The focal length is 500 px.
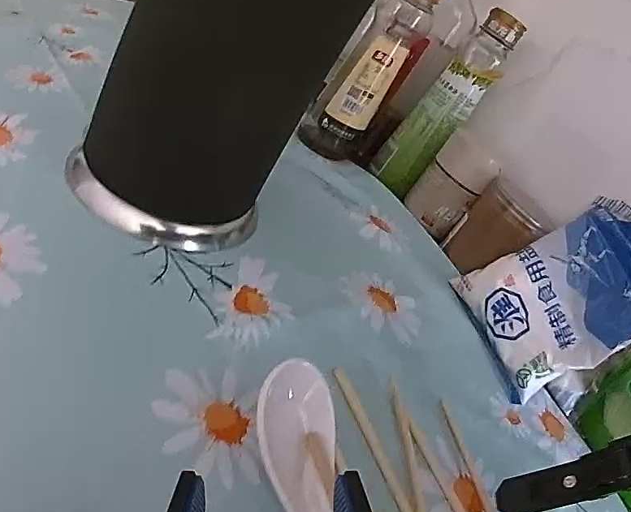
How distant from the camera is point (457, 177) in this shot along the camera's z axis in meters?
0.403

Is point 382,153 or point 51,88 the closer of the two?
point 51,88

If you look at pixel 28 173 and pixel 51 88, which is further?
pixel 51 88

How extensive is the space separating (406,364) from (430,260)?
14.5cm

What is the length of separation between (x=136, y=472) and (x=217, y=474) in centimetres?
3.1

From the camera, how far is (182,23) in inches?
7.85

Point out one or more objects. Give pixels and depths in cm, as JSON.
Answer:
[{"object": "black utensil holder", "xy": [225, 72], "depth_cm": 21.1}, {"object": "salt bag", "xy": [570, 307], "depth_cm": 34.7}, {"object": "white ceramic spoon", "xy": [300, 436], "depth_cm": 18.3}]

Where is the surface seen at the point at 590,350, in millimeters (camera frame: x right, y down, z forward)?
(210, 61, 335)

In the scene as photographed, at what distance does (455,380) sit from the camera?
0.297m

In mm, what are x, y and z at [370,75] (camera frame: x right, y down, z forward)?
(49, -158, 415)

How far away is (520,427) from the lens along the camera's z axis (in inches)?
11.75

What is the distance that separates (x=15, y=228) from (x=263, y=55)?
0.139 meters

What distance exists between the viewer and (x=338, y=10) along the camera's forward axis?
0.209m

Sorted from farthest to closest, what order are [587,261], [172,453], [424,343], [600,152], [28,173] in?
[600,152] > [587,261] > [424,343] > [28,173] > [172,453]

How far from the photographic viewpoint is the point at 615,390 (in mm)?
337

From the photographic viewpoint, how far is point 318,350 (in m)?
0.251

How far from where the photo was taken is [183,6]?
0.642 feet

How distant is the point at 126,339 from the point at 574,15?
0.453 metres
